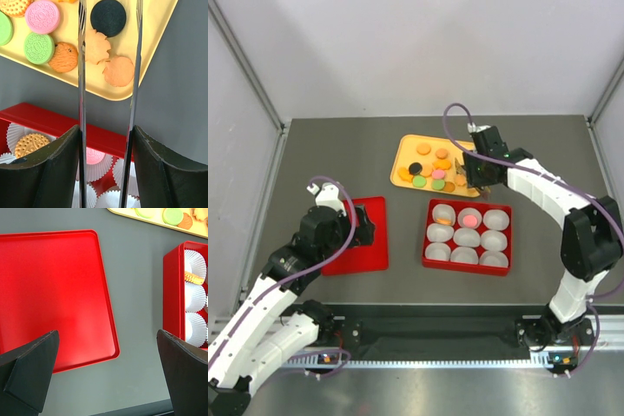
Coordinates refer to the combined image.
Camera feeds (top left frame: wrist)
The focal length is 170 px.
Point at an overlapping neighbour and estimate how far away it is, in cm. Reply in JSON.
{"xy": [119, 71], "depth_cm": 22.4}
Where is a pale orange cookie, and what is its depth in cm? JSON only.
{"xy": [96, 45], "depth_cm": 21.7}
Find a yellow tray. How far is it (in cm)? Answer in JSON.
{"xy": [153, 47], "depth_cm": 22.1}
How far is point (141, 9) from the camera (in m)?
0.22
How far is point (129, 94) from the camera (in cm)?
23.5
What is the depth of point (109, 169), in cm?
24.2
